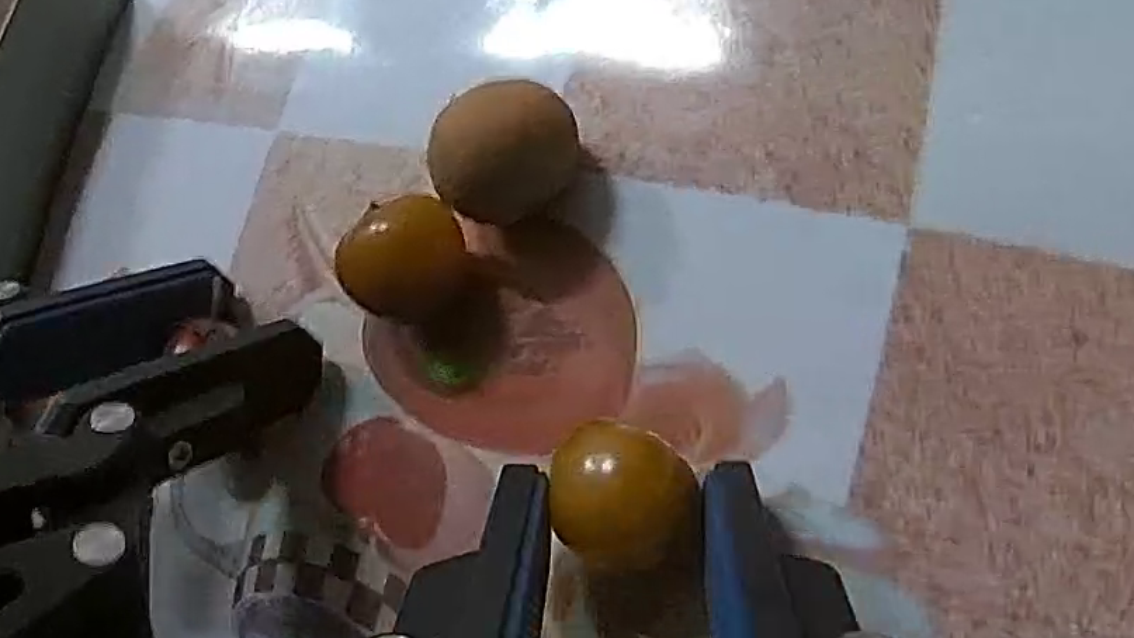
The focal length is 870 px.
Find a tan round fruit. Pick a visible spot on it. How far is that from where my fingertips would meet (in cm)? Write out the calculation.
Where the fingertips would meet: at (628, 513), depth ~ 12.9 cm
Tan round fruit: at (505, 145), depth ~ 13.5 cm
Ahead = object depth - fingertip depth = 13.5 - 12.9 = 0.6 cm
Right of the fingertips ~ -1.9 cm
Down from the fingertips ~ -5.7 cm
Straight-line distance = sqrt(ahead**2 + right**2 + down**2) = sqrt(0.6**2 + (-1.9)**2 + (-5.7)**2) = 6.0 cm
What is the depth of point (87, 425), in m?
0.106
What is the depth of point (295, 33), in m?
0.185
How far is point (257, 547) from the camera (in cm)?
15.0
